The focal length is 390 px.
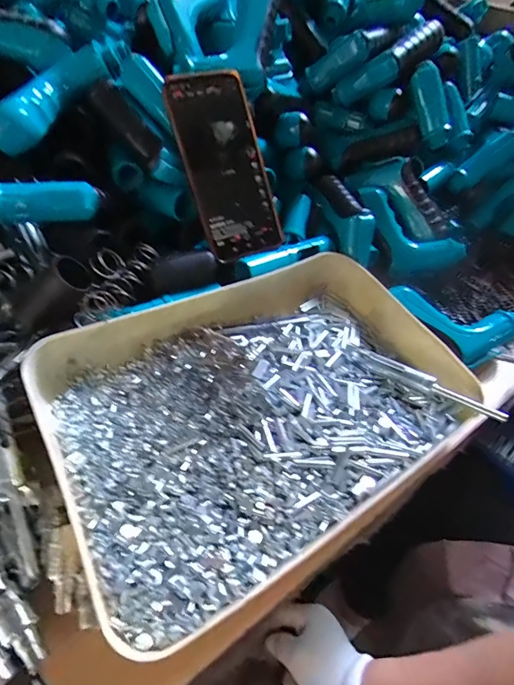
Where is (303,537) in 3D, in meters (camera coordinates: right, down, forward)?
(0.031, 0.128, 0.258)

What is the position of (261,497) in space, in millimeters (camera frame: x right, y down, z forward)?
(3, 106, 268)

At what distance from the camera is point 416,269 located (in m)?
0.457

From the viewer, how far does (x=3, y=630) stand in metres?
0.238

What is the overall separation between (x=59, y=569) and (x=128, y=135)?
1.149 ft

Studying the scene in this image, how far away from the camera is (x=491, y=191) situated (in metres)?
0.502

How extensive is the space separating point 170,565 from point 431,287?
0.400 meters

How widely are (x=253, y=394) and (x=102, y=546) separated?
14.6 cm

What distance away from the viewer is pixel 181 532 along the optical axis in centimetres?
25.0

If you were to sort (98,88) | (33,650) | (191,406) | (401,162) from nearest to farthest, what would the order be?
1. (33,650)
2. (191,406)
3. (98,88)
4. (401,162)

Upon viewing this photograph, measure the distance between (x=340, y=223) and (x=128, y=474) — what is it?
330 mm

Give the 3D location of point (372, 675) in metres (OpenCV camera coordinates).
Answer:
(0.107, 0.309, 0.363)

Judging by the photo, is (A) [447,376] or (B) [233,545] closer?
(B) [233,545]

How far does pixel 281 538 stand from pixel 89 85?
409mm

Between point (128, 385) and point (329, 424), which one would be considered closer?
point (329, 424)

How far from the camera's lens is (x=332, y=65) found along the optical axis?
1.488 feet

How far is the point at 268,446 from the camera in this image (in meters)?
0.286

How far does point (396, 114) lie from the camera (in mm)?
470

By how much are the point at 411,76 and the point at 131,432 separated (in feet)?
1.582

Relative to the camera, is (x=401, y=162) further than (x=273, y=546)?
Yes

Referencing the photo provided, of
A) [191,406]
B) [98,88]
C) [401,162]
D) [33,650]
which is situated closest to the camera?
[33,650]

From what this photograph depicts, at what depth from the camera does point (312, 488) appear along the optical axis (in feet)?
0.898

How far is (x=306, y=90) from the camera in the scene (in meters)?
0.490
